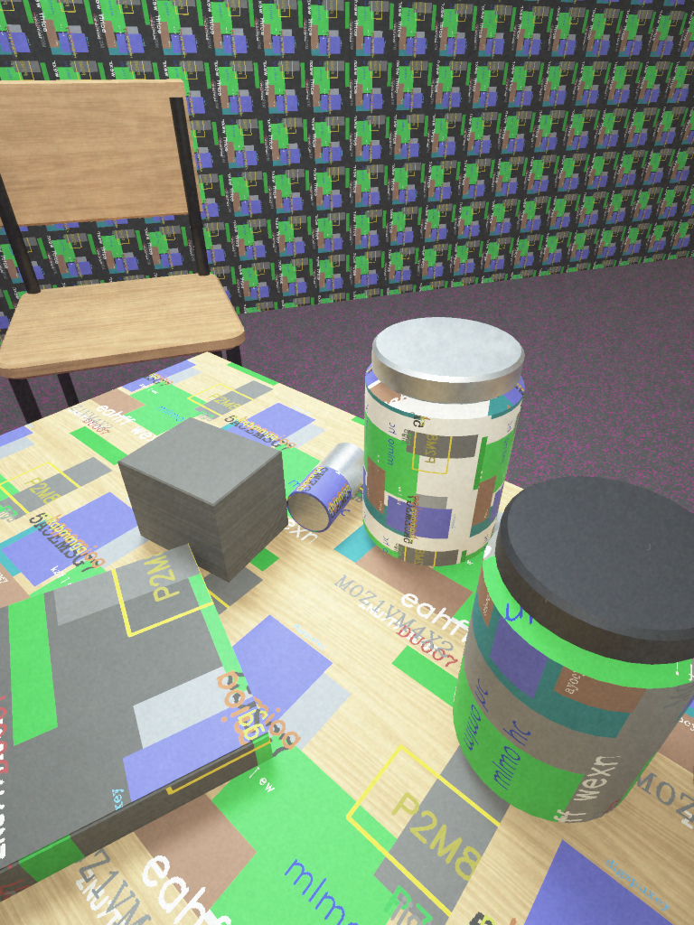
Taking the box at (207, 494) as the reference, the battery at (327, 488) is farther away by 5.2cm.
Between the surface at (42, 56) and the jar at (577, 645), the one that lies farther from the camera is the surface at (42, 56).
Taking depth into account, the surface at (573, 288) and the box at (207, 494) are 274.6cm apart.
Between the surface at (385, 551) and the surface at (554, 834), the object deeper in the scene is the surface at (385, 551).
